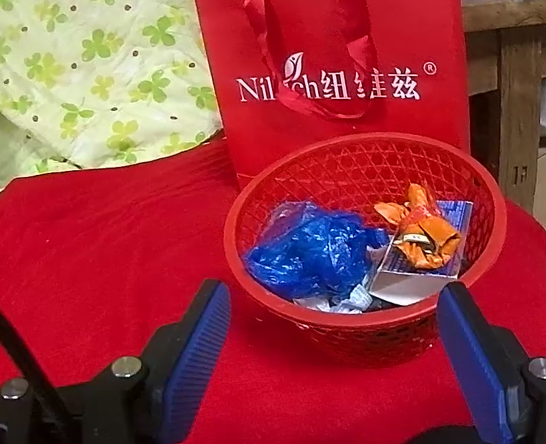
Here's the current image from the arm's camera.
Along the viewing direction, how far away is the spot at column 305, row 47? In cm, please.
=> approx. 46.7 cm
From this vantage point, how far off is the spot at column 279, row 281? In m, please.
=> approx. 0.302 m
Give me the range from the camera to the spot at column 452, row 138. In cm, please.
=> approx. 43.3 cm
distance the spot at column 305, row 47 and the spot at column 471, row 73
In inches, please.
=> approx. 11.3 in
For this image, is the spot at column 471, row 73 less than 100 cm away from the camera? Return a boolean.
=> true
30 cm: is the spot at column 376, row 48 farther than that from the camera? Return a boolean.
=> true
